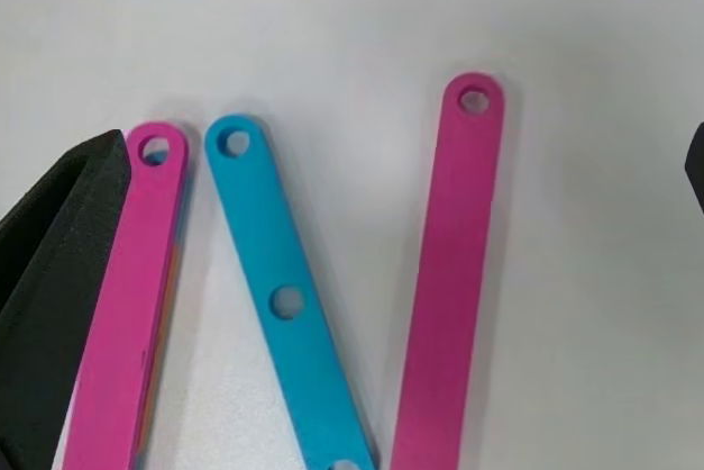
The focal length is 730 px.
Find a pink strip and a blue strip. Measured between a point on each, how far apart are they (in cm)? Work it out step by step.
Pink strip: at (474, 105), depth ≈ 21.8 cm
Blue strip: at (249, 183), depth ≈ 21.5 cm
Offset in the image plane ≈ 7.0 cm
Depth offset = 21.8 − 21.5 = 0.3 cm
Total distance = √(offset in the image plane² + depth offset²) = √(7.0² + 0.3²) = 7.0 cm
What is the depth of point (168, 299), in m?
0.22
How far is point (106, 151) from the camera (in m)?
0.12
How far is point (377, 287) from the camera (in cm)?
21.1
